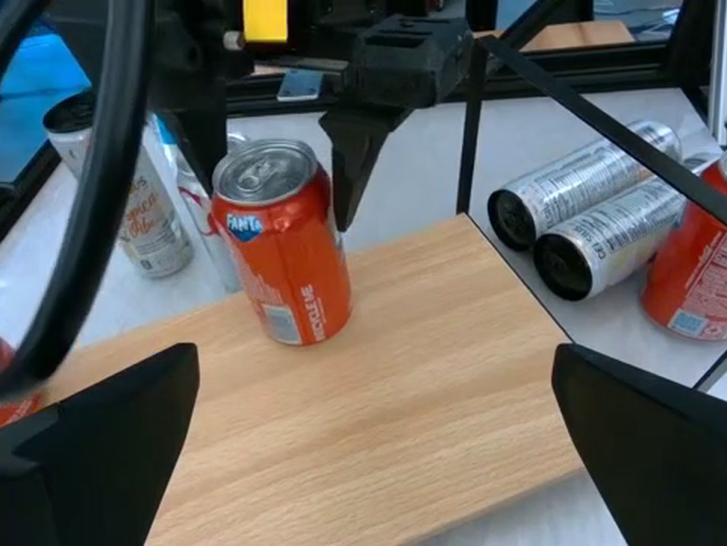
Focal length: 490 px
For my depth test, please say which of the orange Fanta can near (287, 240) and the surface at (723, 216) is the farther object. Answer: the orange Fanta can near (287, 240)
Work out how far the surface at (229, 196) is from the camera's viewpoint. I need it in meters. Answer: 0.238 m
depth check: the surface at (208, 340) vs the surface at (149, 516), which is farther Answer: the surface at (208, 340)
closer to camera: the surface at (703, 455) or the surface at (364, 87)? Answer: the surface at (703, 455)
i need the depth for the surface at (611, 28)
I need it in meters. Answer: 0.633 m
